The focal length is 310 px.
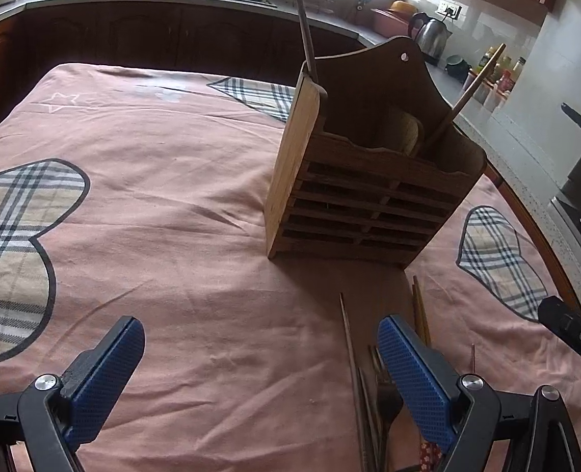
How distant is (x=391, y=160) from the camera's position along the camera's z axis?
0.630 feet

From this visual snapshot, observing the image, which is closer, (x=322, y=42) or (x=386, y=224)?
(x=386, y=224)

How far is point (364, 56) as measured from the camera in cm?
19.7

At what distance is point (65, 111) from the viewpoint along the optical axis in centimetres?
29.6

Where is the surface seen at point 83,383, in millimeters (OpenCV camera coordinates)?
(-54, 40, 64)

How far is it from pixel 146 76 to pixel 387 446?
544 millimetres

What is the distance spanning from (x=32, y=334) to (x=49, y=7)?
1347mm

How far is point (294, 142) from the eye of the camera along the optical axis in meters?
0.205

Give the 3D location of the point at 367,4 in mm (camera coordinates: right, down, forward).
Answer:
(443, -1211, 1304)

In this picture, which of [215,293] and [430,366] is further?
[215,293]

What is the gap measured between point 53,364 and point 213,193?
0.194 m

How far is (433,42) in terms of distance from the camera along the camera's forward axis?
1132mm

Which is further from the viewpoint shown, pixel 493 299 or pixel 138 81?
pixel 138 81

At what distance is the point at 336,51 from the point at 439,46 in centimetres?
51.6

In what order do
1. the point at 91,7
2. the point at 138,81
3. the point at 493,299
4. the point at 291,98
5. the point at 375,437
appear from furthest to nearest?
the point at 91,7, the point at 291,98, the point at 138,81, the point at 493,299, the point at 375,437

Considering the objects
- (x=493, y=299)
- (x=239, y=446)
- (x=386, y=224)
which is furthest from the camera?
(x=493, y=299)

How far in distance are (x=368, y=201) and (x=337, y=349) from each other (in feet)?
0.351

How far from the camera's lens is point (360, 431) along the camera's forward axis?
17.4cm

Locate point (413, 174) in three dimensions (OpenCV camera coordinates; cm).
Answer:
(8.5, -4.2, 20.3)

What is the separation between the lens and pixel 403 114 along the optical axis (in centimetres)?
19.6

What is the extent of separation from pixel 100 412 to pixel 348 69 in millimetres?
237

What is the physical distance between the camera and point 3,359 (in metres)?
0.121

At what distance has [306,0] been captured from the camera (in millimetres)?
1237
